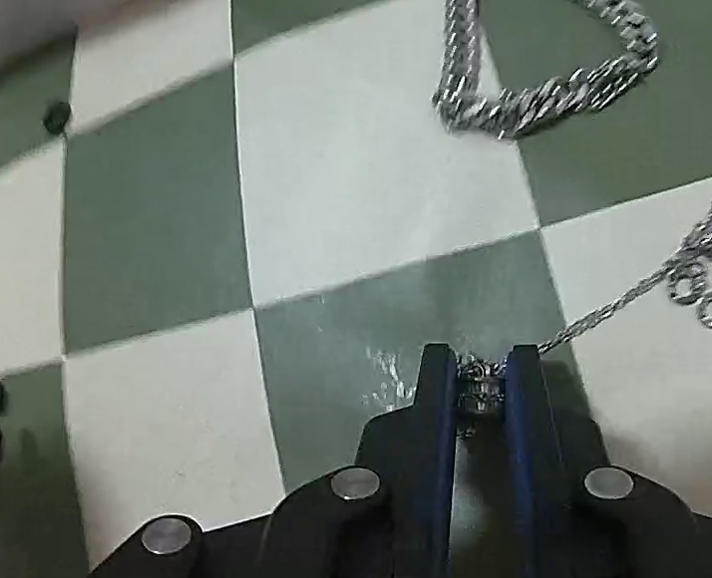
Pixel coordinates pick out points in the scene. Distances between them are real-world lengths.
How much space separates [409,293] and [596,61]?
76mm

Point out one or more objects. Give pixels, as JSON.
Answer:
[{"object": "thin silver chain", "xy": [702, 262]}, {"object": "heavy curb-link chain", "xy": [542, 38]}]

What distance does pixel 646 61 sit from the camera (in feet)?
0.441

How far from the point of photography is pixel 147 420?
169 millimetres

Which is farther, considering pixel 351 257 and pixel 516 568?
pixel 351 257

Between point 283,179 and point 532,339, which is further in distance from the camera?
point 283,179

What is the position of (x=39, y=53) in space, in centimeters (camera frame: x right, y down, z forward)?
(-14.4, -9.5, 23.1)

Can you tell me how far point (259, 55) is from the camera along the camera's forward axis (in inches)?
7.13

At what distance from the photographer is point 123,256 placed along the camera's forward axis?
0.184 meters

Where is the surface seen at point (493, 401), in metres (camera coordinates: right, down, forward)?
(0.029, 0.025, 0.131)

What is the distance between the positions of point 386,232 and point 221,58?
8.6 cm

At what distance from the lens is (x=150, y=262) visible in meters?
0.180

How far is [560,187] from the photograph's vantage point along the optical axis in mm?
138

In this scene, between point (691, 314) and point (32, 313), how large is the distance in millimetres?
204

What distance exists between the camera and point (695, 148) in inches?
5.02

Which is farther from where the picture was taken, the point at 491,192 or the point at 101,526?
the point at 101,526

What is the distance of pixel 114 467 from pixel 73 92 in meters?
0.138

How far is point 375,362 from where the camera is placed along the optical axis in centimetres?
14.7
